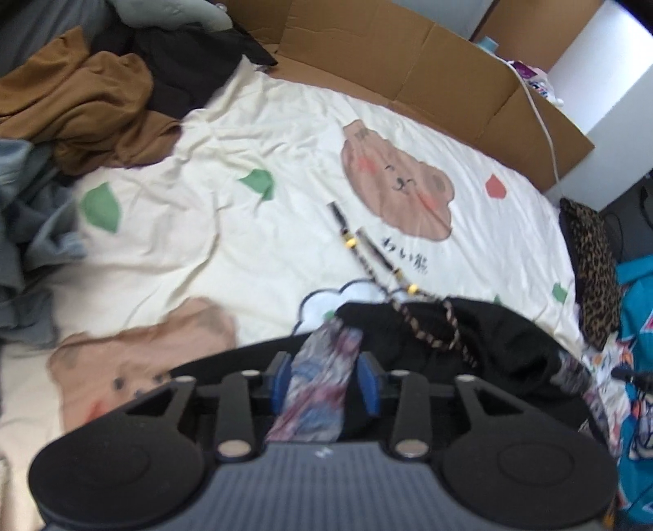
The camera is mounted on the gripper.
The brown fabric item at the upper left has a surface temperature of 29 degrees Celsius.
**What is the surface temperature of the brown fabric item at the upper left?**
The surface temperature of the brown fabric item is 29 degrees Celsius.

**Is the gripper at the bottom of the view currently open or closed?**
The gripper appears to be open, with a gap between its two jaws.

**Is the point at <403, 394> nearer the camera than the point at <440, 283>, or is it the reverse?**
The point at <403, 394>

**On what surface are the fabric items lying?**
A cream sheet with cartoon prints

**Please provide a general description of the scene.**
A light-coloured sheet printed with cartoon animals and leaves is spread out, with brown, black and blue-grey fabric items piled at the left. A black fabric item with patterned cords lies in front of a gripper, and a large cardboard piece stands at the back. Leopard-print and bright blue items are visible at the right.

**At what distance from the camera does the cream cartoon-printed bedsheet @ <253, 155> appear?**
37.6 cm

